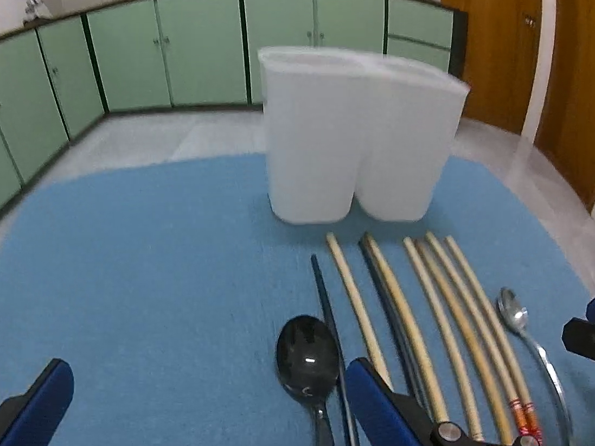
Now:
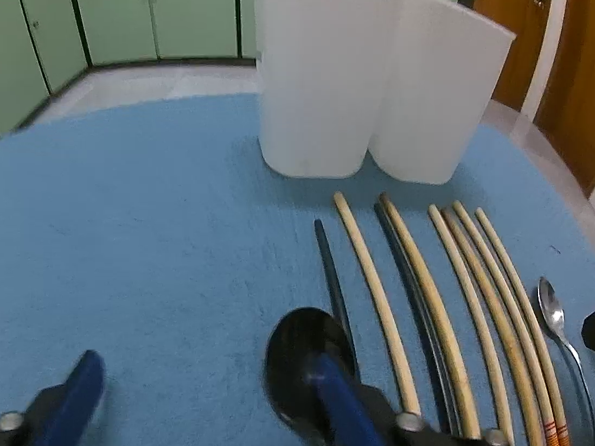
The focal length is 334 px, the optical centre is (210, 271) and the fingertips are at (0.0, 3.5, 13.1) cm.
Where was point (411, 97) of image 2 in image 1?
[385, 154]
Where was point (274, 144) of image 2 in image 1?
[279, 197]
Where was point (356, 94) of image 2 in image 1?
[339, 158]
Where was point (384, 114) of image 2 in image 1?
[364, 170]
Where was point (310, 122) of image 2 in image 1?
[305, 181]
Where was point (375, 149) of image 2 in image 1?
[359, 197]
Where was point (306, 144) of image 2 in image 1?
[303, 198]
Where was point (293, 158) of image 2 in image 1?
[294, 209]
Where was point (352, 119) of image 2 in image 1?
[338, 177]
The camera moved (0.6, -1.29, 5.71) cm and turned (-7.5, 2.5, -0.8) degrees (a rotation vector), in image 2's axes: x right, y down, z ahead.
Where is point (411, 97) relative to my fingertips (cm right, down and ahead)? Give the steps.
Same point in image 1: (385, 154)
Lens distortion: too large to triangulate
Depth ≈ 14.3 cm
Right of the camera ≈ 11.3 cm
Down from the camera ≈ -9.7 cm
From the fingertips = (right, down, depth) - fingertips = (11.3, -9.7, 14.3) - (0.0, 3.5, 13.1) = (11.3, -13.2, 1.2) cm
Between the fingers? no
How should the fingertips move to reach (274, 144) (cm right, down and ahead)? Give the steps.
Same point in image 1: (279, 197)
Lens distortion: small
Corrected for the turn = (279, 197) rotated by (7.5, -2.5, 0.8) degrees = (268, 151)
Shift in y = 151 - 144 = 7 px, too small to triangulate
Depth ≈ 18.3 cm
Right of the camera ≈ 3.7 cm
Down from the camera ≈ -7.4 cm
From the fingertips = (right, down, depth) - fingertips = (3.7, -7.4, 18.3) - (0.0, 3.5, 13.1) = (3.7, -10.9, 5.2) cm
Between the fingers? no
